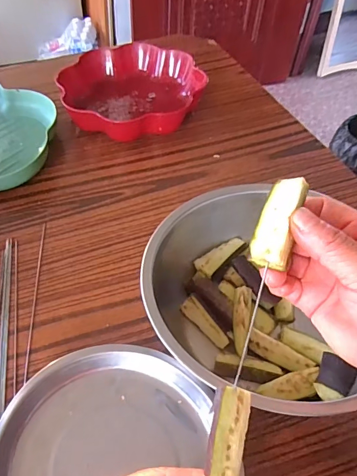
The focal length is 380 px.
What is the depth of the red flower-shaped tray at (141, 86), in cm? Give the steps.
Endpoints: (63, 105), (207, 76)
Actual size ≈ 22.1 cm
Apparent size = √((207 - 63)² + (105 - 76)²) = 147 px
Depth = focal length × actual size / apparent size = 380 × 22.1 / 147 = 57.1 cm
